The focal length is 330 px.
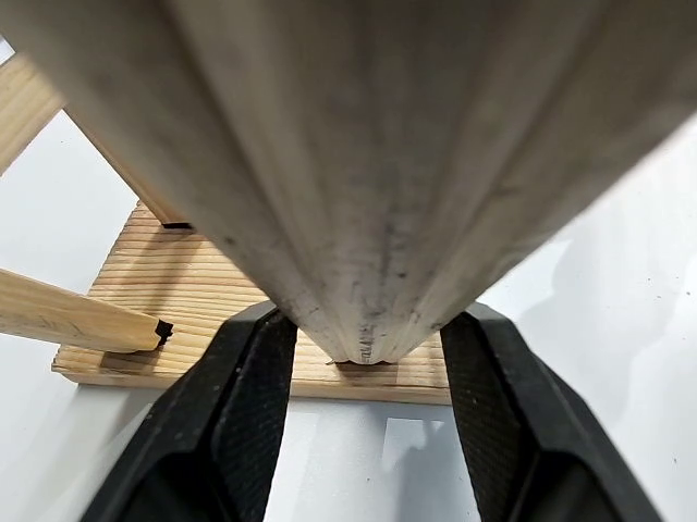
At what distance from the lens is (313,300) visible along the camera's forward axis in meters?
0.065

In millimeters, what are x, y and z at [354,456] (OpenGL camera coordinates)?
(-2, -86, -162)

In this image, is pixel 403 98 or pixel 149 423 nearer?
pixel 403 98

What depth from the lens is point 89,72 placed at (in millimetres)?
30

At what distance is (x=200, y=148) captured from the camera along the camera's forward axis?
1.41 inches

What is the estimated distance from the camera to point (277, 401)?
7.8 cm

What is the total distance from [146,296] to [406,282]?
0.619ft

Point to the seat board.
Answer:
[185,272]

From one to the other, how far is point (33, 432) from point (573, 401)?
27.3 cm

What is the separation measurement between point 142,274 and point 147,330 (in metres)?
0.055

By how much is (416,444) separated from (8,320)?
0.563 ft

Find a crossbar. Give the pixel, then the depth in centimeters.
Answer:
(65, 313), 13.0 centimeters

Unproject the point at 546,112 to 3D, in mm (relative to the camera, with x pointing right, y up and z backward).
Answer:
(18, 17, -32)

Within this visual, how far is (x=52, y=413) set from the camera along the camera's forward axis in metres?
0.196

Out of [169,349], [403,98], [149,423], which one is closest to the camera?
[403,98]

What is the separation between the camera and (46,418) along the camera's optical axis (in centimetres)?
19.5

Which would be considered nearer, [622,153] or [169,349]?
[622,153]

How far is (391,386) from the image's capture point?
0.479 ft

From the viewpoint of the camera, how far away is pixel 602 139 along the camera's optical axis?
1.38 inches
